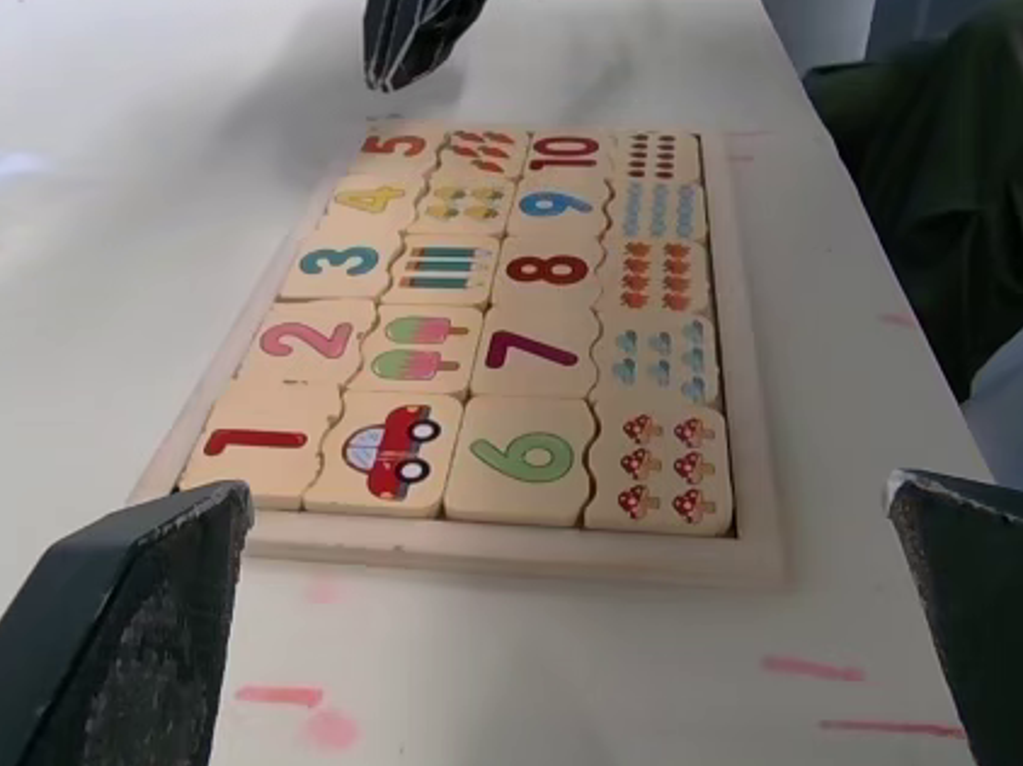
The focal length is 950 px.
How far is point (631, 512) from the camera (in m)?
0.181
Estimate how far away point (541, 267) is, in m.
0.251
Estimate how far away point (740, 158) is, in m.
0.309
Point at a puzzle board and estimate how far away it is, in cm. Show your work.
Pixel: (486, 372)
Edge pixels: (233, 333), (755, 361)
Size in the image = √((755 − 233)² + (361 − 333)²) = 523 px
True size ≈ 12.6 cm
Depth = focal length × true size ÷ size in the image = 950 × 12.6 ÷ 523 = 22.9 cm
